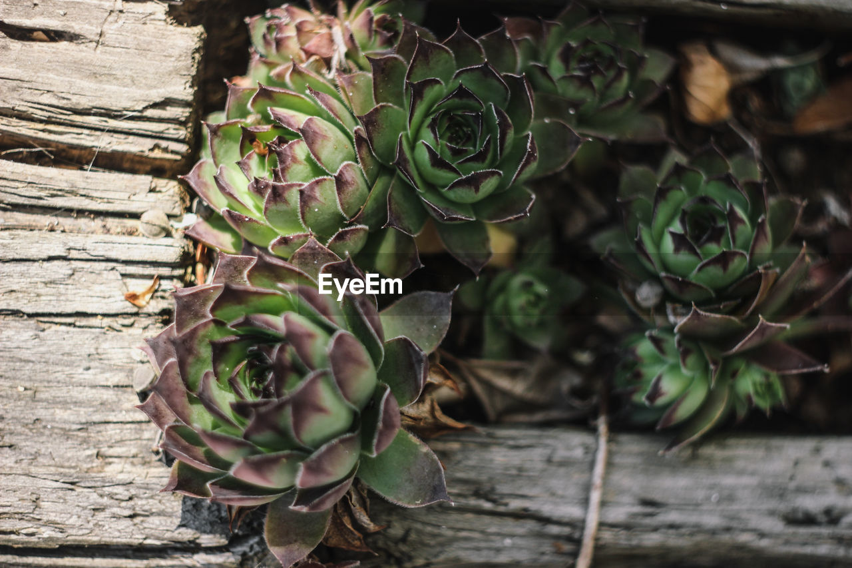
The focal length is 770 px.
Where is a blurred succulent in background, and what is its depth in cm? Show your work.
Location: (452, 139)
Opposite edges: (403, 32), (490, 254)
Span in pixels = √((490 − 403)² + (254 − 32)²) = 238 px
Physical span ≈ 6.9 cm
Distance = focal length × physical span / span in pixels = 770 × 6.9 / 238 = 22.3 cm
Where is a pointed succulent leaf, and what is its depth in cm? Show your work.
Location: (405, 473)
Opposite edges: (361, 458), (446, 486)
Span in pixels = √((446 − 361)² + (486 − 458)²) = 89 px
Physical span ≈ 2.4 cm
Distance = focal length × physical span / span in pixels = 770 × 2.4 / 89 = 20.8 cm
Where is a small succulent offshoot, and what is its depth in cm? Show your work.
Location: (522, 305)
Opposite edges: (483, 333), (568, 275)
Span in pixels = √((568 − 483)² + (333 − 275)²) = 103 px
Physical span ≈ 3.7 cm
Distance = focal length × physical span / span in pixels = 770 × 3.7 / 103 = 27.7 cm
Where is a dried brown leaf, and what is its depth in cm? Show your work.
Location: (523, 389)
Opposite edges: (444, 355), (588, 406)
Span in pixels = √((588 − 444)² + (406 − 355)²) = 153 px
Physical span ≈ 5.6 cm
Distance = focal length × physical span / span in pixels = 770 × 5.6 / 153 = 28.2 cm
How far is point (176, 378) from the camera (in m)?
0.204
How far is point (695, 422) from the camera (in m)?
0.252
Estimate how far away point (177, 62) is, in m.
0.253
